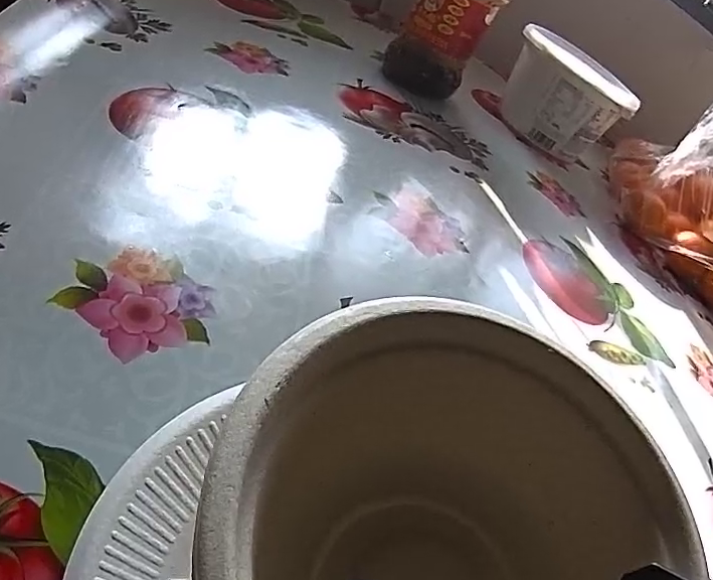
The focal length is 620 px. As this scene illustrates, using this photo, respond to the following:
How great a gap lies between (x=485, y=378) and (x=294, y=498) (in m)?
0.061

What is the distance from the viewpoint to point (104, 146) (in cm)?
27.5

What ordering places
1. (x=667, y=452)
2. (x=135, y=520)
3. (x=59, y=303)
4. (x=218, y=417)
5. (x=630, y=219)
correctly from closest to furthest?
(x=135, y=520), (x=218, y=417), (x=59, y=303), (x=667, y=452), (x=630, y=219)

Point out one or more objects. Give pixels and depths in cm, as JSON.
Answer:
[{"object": "white tub", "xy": [561, 92], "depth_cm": 48.7}, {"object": "red-labelled sauce jar", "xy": [458, 13], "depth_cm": 44.1}]

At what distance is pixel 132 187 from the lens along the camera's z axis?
0.858 ft

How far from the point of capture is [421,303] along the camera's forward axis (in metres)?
0.152

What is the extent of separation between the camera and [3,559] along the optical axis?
135 mm

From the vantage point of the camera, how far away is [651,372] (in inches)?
13.95

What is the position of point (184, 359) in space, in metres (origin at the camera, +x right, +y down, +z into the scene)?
(-0.060, 0.024, 0.209)

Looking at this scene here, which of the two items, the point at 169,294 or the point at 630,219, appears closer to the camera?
the point at 169,294

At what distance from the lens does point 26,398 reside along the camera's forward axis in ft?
0.564

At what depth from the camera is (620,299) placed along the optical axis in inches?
15.67

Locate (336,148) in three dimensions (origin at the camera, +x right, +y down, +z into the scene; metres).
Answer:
(-0.010, -0.084, 0.358)

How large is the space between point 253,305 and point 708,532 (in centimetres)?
26.4

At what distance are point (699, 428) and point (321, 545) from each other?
0.304 metres

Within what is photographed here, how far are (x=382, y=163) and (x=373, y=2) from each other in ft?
1.213

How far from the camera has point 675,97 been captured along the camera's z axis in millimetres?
683

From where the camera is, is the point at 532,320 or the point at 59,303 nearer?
the point at 59,303
